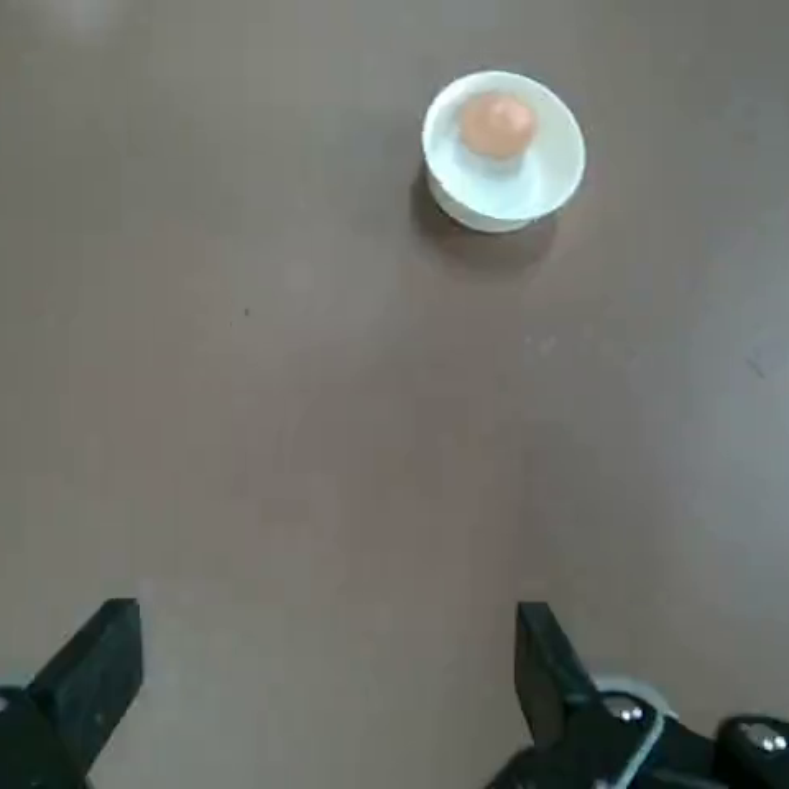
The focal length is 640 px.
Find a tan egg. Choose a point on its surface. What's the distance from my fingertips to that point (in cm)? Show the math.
Where the fingertips would meet: pixel (332, 610), depth ≈ 15.6 cm
Tan egg: pixel (497, 122), depth ≈ 47.2 cm
Forward = object depth - fingertip depth = 47.2 - 15.6 = 31.6 cm
Right of the fingertips ≈ 10.6 cm
Down from the fingertips ≈ -26.0 cm
Total distance = √(forward² + right² + down²) = √(31.6² + 10.6² + (-26.0)²) = 42.3 cm
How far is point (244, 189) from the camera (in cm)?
47.9
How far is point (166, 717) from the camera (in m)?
0.41
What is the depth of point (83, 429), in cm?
43.7
